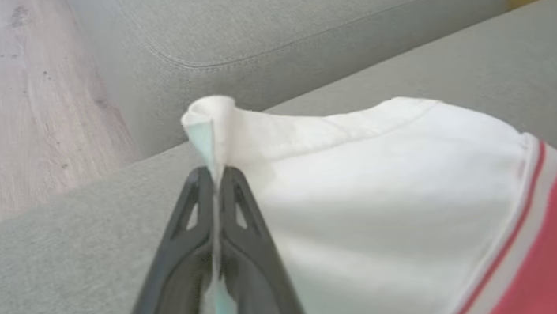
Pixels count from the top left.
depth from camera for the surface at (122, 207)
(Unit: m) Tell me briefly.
About 0.240 metres.
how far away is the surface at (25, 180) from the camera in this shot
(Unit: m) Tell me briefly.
About 0.683 metres from the camera.
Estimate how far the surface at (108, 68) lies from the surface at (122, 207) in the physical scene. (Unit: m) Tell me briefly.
roughly 0.388 metres
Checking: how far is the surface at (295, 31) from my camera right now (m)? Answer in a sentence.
Its depth is about 0.446 metres.
